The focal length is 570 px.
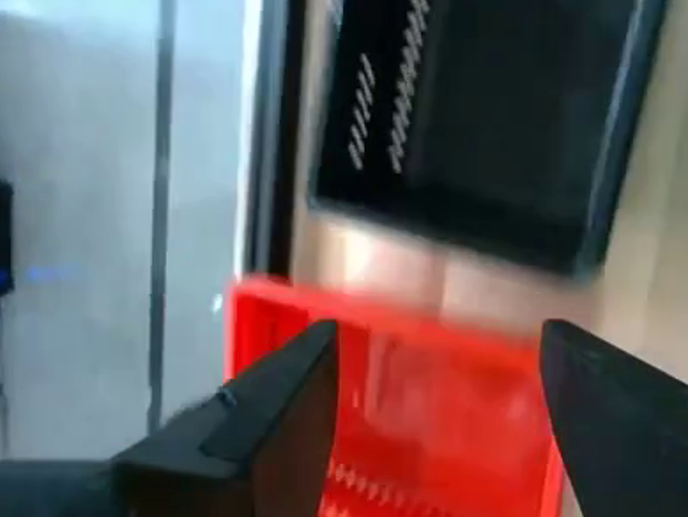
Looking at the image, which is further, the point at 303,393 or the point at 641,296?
the point at 641,296

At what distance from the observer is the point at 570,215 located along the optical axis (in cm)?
23.3

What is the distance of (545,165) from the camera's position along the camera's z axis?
239mm

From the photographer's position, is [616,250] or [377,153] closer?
[616,250]

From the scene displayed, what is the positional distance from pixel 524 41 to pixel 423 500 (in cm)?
22.9

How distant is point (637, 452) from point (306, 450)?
43 millimetres

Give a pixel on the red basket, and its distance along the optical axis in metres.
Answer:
(411, 439), 0.296 metres

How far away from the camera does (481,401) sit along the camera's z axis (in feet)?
0.88

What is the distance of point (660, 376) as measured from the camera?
75 millimetres

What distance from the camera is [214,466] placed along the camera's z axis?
0.06 metres

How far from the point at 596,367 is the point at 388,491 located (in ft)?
0.83

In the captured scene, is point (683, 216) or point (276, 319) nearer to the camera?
point (683, 216)

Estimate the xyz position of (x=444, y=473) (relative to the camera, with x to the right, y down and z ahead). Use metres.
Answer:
(0.051, 0.108, 0.285)

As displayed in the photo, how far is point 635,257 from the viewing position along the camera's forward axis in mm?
220

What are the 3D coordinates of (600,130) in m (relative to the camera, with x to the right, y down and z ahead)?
(0.104, -0.052, 0.222)

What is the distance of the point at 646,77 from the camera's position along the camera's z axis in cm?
20.8

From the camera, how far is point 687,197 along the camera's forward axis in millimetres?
205
